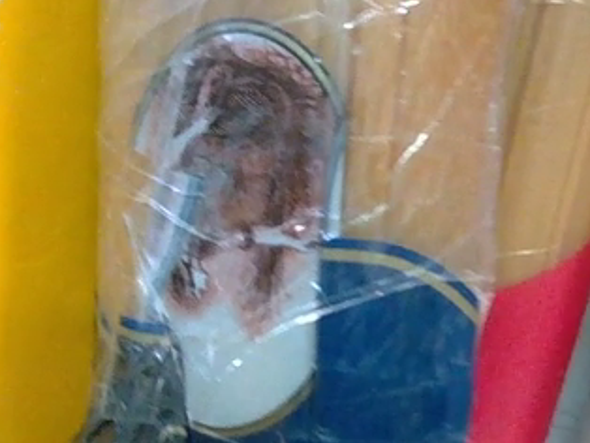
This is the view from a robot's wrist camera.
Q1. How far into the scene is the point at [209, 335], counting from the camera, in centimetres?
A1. 10.2 centimetres

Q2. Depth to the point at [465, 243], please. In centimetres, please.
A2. 10.2 centimetres

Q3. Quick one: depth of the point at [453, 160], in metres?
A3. 0.101 metres

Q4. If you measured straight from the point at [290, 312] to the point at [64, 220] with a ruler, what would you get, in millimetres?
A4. 47 millimetres

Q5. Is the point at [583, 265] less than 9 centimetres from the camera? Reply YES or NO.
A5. NO

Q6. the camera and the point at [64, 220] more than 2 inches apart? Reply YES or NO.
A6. YES

